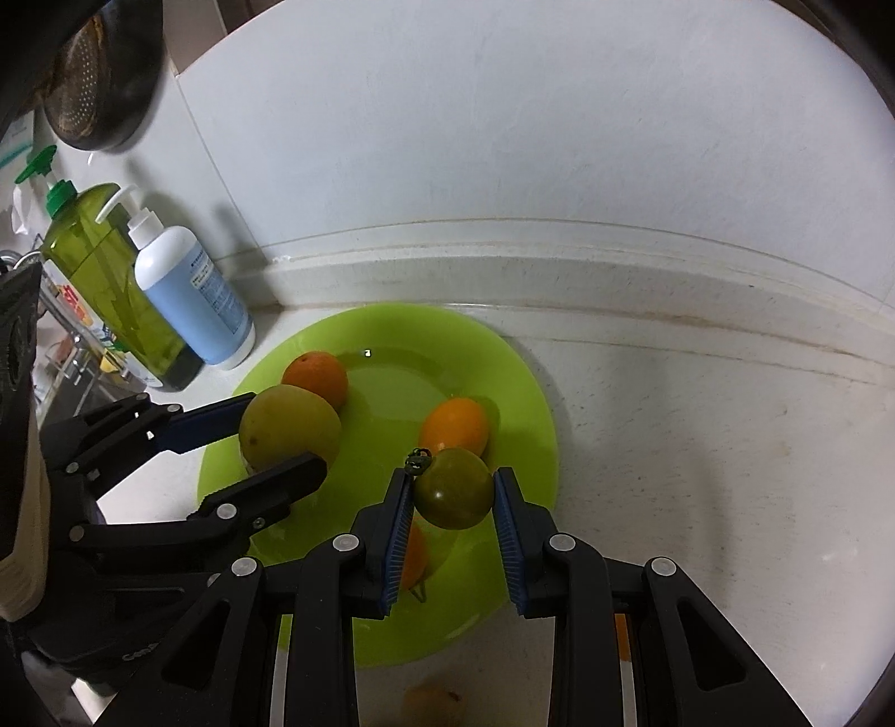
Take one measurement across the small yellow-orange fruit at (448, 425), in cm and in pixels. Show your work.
Actual span: about 3.2 cm
Edges: (422, 424), (490, 428)
Span in the image = sqrt((490 - 422)^2 + (428 - 424)^2) = 68 px
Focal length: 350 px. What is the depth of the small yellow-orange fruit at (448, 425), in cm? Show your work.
Distance = focal length * actual span / span in the image = 350 * 3.2 / 68 = 16.5 cm
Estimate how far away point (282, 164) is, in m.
0.183
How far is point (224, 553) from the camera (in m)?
0.080
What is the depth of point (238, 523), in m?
0.087
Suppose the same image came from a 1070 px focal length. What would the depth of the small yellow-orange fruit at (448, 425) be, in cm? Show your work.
Distance = focal length * actual span / span in the image = 1070 * 3.2 / 68 = 50.4 cm
